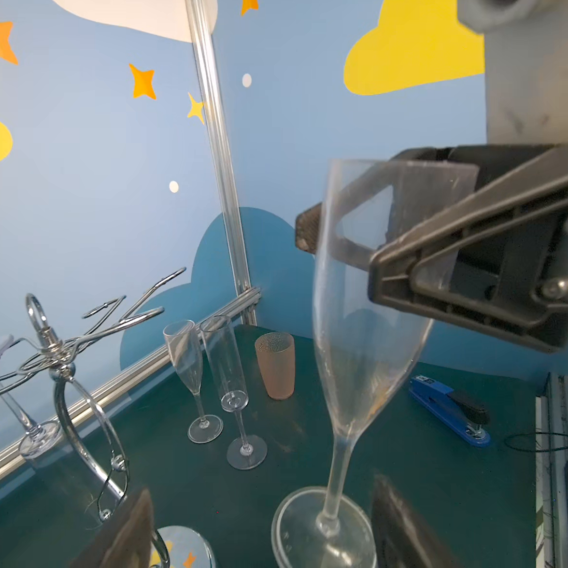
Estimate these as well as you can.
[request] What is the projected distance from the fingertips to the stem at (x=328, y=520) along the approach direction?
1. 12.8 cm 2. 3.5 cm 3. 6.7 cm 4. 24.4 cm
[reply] 3. 6.7 cm
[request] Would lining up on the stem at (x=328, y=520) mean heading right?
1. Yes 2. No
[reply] 1. Yes
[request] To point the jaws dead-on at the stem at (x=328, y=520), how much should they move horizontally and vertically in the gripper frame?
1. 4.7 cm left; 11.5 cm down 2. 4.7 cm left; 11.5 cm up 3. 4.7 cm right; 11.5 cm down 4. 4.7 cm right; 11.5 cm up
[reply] 3. 4.7 cm right; 11.5 cm down
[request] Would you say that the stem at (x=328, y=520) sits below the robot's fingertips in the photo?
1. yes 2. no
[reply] 1. yes
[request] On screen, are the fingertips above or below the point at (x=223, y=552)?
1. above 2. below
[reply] 1. above
